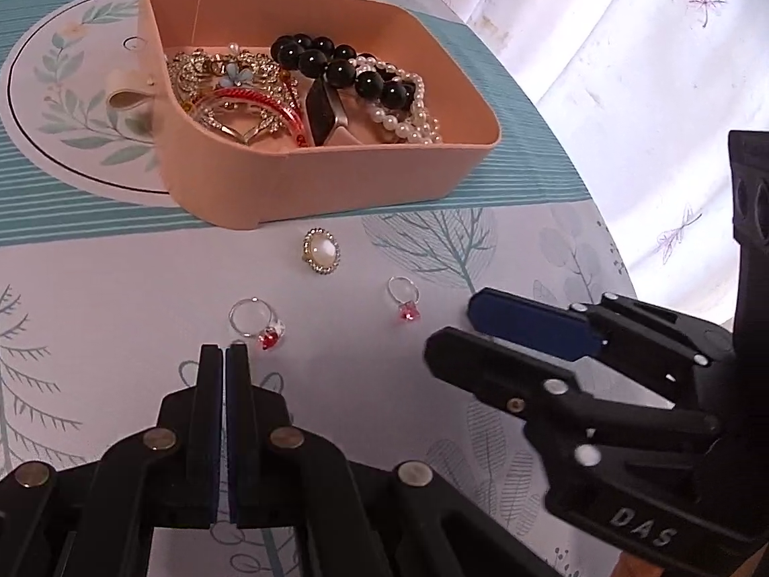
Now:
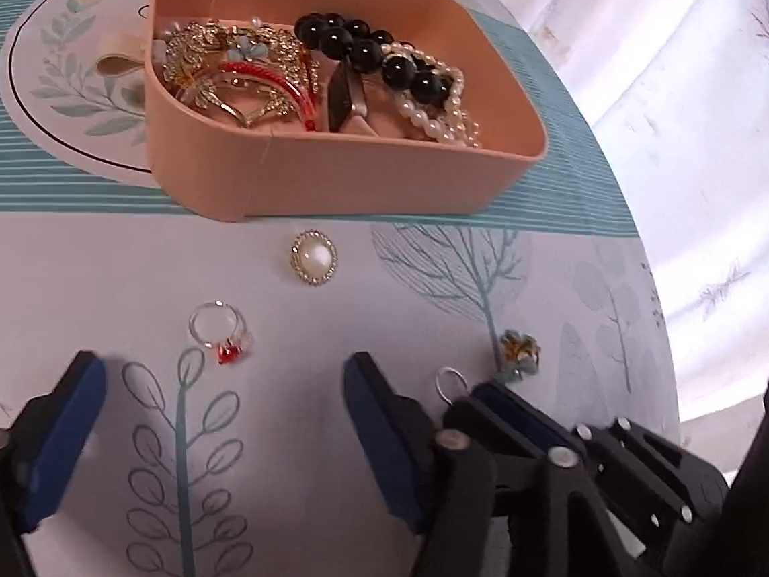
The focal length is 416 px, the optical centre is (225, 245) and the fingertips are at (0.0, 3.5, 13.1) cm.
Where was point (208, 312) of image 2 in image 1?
[243, 308]
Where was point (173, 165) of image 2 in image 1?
[190, 185]
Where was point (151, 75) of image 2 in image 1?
[177, 108]
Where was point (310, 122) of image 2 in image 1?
[300, 136]
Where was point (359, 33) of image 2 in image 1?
[328, 50]
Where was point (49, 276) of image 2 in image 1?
[94, 297]
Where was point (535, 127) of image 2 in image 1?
[489, 118]
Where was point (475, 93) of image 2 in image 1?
[432, 93]
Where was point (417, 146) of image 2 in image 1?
[394, 148]
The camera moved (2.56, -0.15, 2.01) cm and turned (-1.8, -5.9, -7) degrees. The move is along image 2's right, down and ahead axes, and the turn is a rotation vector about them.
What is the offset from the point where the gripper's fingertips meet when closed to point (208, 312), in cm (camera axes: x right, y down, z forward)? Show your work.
In image 1: (243, 308)
Lens distortion: small
Without the rotation = (243, 308) rotated by (1.8, 5.9, 7) degrees = (279, 300)
Parallax in x = 279 - 208 = 71 px
Pixels from centre = 279 - 225 = 54 px
Depth = (focal length × move right - pixels from centre × move ahead) / parallax = (416 × 2.56 - 54 × 2.01) / 71 = (1064.96 - 108.54) / 71 = 956.42 / 71 = 13.5 cm
Right of the camera = (x - centre x) × depth / focal length = (208 - 225) × 13.5 / 416 = -0.6 cm
Down from the camera = (y - centre y) × depth / focal length = (312 - 245) × 13.5 / 416 = 2.2 cm
From the fingertips = (right, down, depth) - fingertips = (-0.6, 2.2, 13.5) - (0.0, 3.5, 13.1) = (-0.6, -1.3, 0.4) cm
If I closed now, would that point be between the fingertips? maybe
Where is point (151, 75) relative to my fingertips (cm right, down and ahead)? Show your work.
In image 1: (177, 108)
Lens distortion: small
Without the rotation = (177, 108) rotated by (1.8, 5.9, 7) degrees = (238, 92)
Parallax in x = 238 - 151 = 87 px
Pixels from centre = 238 - 225 = 13 px
Depth = (focal length × move right - pixels from centre × move ahead) / parallax = (416 × 2.56 - 13 × 2.01) / 87 = (1064.96 - 26.13) / 87 = 1038.83 / 87 = 11.9 cm
Right of the camera ≈ -2.3 cm
Down from the camera ≈ -5.2 cm
From the fingertips = (right, down, depth) - fingertips = (-2.3, -5.2, 11.9) - (0.0, 3.5, 13.1) = (-2.3, -8.7, -1.2) cm
If I closed now, would that point be between the fingertips? no
